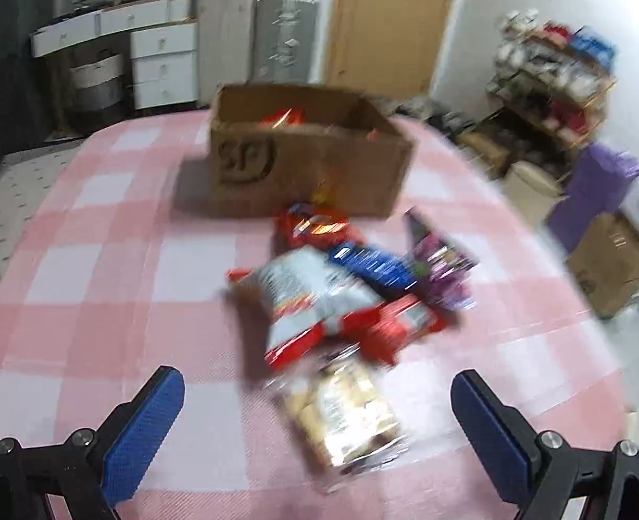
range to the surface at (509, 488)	2.4 inches
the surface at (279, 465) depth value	7.4 inches
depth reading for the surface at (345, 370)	9.8 inches
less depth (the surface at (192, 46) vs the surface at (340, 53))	The surface at (192, 46)
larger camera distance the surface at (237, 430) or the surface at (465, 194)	The surface at (465, 194)
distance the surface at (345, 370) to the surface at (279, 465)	3.7 inches
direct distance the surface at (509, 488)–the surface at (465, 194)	20.9 inches
